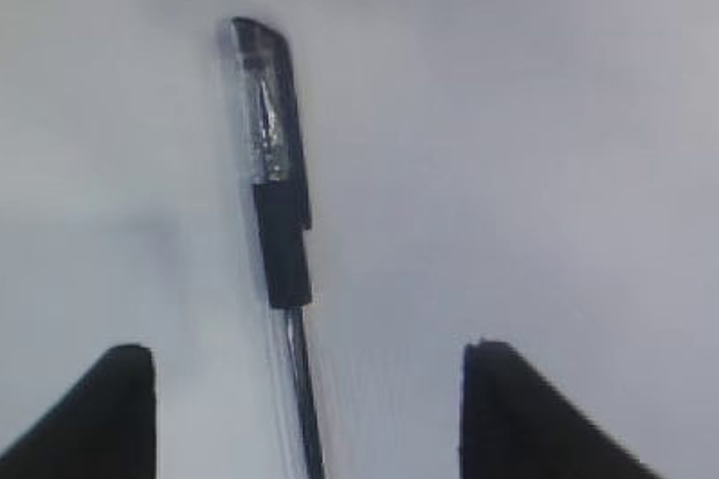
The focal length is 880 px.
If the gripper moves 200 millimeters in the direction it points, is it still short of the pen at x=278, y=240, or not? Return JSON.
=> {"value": false}
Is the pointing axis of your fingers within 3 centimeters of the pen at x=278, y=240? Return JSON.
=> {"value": true}
